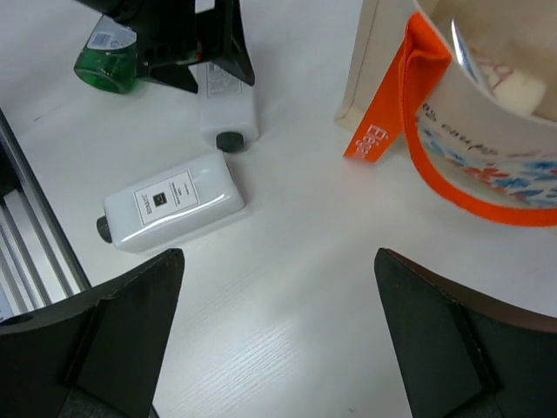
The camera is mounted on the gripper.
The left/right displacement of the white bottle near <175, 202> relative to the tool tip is 126 mm to the left.
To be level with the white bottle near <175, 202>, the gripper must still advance 194 mm.
